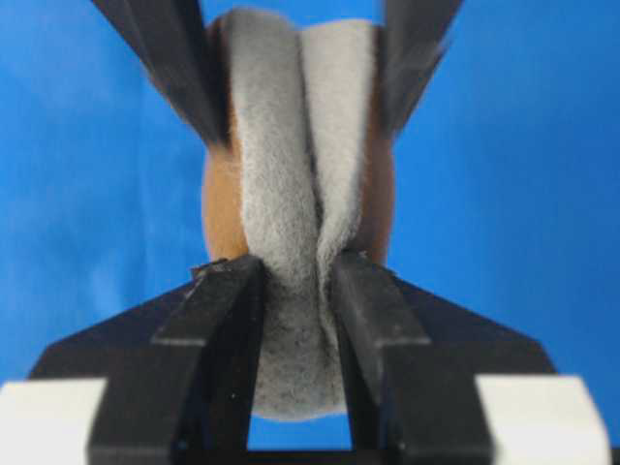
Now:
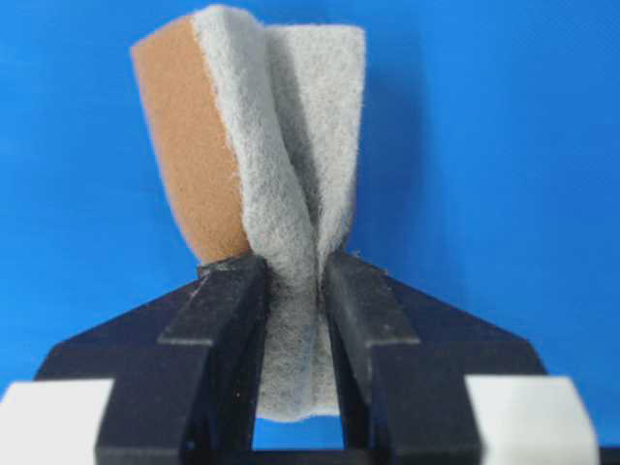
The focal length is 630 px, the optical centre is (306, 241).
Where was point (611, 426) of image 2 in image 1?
out of view
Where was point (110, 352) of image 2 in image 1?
on the gripper
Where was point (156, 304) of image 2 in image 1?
on the gripper
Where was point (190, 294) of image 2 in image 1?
on the gripper
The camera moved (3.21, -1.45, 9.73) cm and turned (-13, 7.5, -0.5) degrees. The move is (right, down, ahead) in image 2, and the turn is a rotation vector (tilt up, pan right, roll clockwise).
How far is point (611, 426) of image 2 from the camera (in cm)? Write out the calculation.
In image 1: out of view, so can't triangulate
Depth by eye ≈ 18.7 cm
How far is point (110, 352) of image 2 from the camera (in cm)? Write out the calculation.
In image 1: it moves with the camera, so can't triangulate
Depth by eye ≈ 8.1 cm
